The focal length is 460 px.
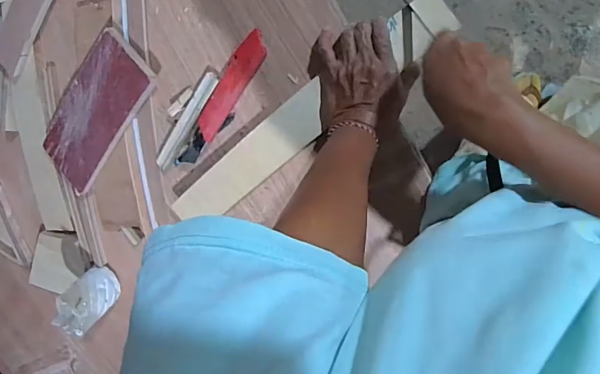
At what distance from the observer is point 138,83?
1.673 feet

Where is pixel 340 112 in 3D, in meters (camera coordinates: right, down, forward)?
(0.041, -0.075, 0.458)

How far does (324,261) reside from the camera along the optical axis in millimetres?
263

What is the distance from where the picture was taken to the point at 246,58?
49.2 cm

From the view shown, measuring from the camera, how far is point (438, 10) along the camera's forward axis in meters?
0.413

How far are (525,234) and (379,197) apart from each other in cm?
27.6

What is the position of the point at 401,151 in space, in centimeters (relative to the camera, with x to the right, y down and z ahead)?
(10.8, -3.8, 47.8)

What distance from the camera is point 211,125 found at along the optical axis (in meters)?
0.514

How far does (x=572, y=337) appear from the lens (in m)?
0.171

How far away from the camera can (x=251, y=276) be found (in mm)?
235

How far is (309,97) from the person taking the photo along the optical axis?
484 millimetres

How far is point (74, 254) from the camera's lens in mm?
666

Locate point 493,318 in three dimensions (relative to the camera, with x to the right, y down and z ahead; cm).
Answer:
(8.4, 6.0, 18.4)
